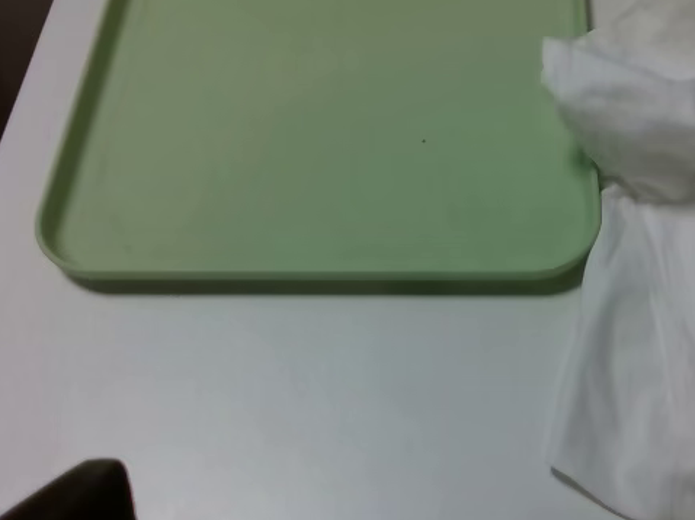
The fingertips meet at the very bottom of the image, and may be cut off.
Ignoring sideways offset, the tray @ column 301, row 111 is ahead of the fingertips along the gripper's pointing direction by 353 mm.
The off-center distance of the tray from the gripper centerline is 87 mm to the left.
